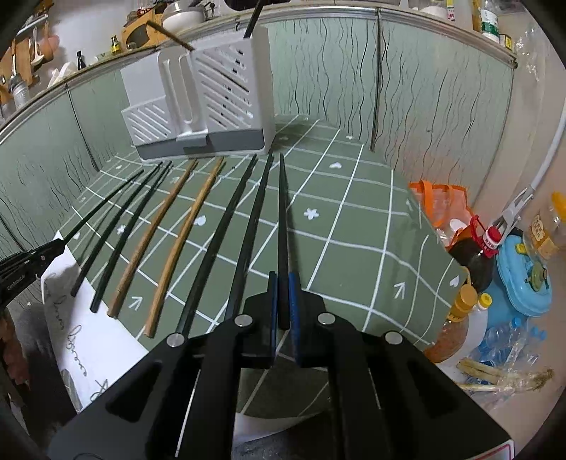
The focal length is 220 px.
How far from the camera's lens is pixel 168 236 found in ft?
0.638

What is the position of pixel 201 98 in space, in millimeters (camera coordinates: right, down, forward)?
(-104, -166, 235)

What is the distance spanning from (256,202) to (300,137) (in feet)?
0.574

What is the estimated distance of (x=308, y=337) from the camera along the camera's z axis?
0.245ft

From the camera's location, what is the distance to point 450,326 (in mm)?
251

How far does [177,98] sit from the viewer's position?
0.780ft

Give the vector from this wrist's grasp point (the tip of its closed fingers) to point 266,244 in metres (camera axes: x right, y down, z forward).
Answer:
(-0.013, -0.021, 0.051)

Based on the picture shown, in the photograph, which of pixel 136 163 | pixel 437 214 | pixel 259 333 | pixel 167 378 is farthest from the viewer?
pixel 437 214

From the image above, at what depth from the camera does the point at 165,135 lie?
0.917 ft

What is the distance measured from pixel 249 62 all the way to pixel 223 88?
4.8cm

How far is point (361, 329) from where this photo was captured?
0.413 feet

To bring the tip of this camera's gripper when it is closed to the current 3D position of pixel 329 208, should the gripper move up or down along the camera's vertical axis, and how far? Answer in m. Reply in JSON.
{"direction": "up", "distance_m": 0.054}

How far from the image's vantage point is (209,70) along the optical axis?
0.204 metres

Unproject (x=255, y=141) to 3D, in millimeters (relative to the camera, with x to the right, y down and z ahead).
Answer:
(-34, -114, 278)

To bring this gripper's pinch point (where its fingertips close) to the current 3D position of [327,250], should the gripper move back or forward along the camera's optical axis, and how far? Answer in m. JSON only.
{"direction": "forward", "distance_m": 0.042}

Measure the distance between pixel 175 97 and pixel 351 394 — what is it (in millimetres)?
337

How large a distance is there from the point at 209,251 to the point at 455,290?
0.264 m

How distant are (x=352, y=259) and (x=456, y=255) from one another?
0.416 meters

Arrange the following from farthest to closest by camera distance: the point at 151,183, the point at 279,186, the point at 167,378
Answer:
the point at 151,183, the point at 279,186, the point at 167,378

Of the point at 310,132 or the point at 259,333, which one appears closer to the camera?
the point at 259,333

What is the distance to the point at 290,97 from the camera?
24.47 inches

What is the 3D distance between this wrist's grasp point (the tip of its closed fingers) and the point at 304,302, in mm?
36

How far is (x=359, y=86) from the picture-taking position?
1.660ft

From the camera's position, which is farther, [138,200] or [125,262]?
[138,200]

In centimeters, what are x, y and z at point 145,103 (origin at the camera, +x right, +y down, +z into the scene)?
(-20.1, -18.2, 23.8)

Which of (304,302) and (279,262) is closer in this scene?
(304,302)

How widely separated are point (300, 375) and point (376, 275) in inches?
3.55
